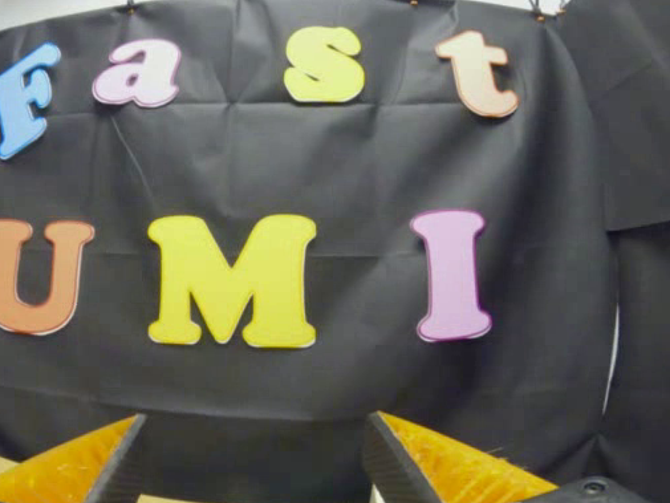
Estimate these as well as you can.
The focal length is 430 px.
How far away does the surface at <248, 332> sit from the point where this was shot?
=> 0.803 meters
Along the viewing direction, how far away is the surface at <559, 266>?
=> 0.841 meters
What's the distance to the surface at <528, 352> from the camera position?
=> 0.819 meters
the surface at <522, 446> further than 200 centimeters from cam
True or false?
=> False
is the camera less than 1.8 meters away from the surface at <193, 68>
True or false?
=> True
